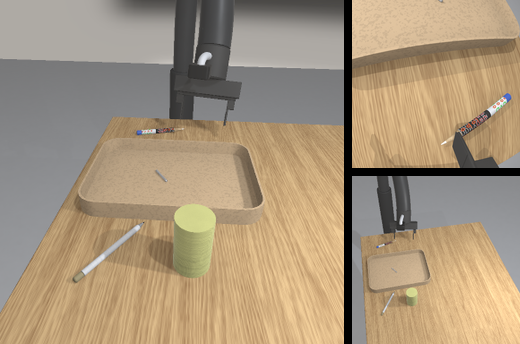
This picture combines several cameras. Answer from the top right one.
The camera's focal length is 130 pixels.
Input: What's the z-distance of the pen at <481, 117> from the camera?
a) 0.7 in b) 5.2 in c) 1.4 in d) 2.7 in
Output: b) 5.2 in
Input: What's the z-distance of the point at <508, 167> from the camera?
a) 43.5 in b) 63.0 in
Output: a) 43.5 in
Input: What's the z-distance of the point at <504, 43> from the camera?
a) 9.8 in b) 6.0 in
Output: b) 6.0 in
Input: What's the z-distance of the point at <499, 29> from the camera?
a) 19.4 in b) 11.2 in c) 33.4 in d) 6.5 in
Output: d) 6.5 in
Input: What's the z-distance of the point at <449, 157> from the camera?
a) 9.2 in b) 16.9 in c) 5.0 in
Output: c) 5.0 in
Input: What's the z-distance of the point at <371, 143> from the camera?
a) 1.2 in b) 4.4 in c) 2.3 in d) 8.6 in
Output: b) 4.4 in
